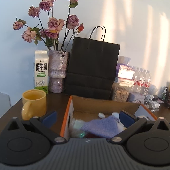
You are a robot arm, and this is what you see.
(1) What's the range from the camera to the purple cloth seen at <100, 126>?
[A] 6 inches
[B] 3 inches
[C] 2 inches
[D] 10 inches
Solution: [D]
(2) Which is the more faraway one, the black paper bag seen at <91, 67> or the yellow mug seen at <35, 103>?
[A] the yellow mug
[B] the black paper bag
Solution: [B]
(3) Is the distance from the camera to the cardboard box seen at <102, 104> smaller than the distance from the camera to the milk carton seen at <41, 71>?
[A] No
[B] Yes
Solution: [B]
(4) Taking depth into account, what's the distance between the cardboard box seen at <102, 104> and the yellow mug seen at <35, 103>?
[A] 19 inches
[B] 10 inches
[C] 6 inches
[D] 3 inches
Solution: [B]
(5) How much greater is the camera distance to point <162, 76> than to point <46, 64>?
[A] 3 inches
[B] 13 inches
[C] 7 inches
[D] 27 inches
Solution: [C]
